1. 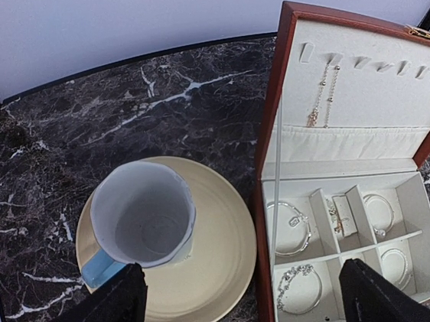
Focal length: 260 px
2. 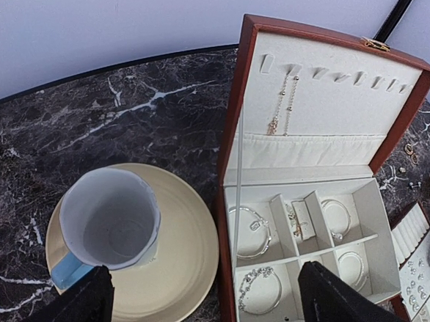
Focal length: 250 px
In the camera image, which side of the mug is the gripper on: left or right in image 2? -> right
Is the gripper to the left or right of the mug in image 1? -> right
